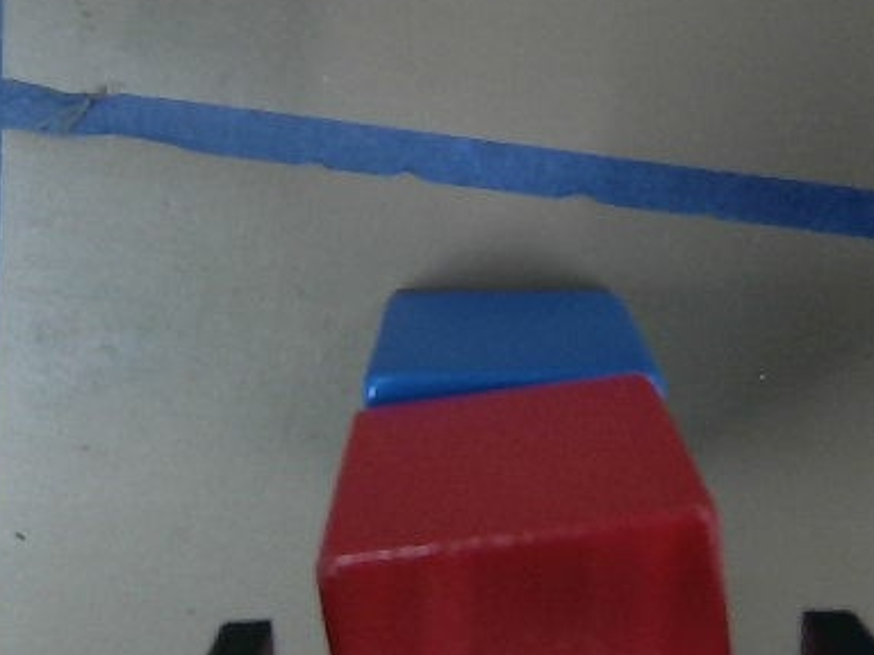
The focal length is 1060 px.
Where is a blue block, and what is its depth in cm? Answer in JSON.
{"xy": [510, 344], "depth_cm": 18.8}
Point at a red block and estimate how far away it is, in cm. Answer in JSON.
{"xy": [520, 603], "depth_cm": 13.1}
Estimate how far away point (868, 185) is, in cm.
21.4
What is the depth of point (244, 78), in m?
0.21
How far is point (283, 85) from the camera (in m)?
0.21
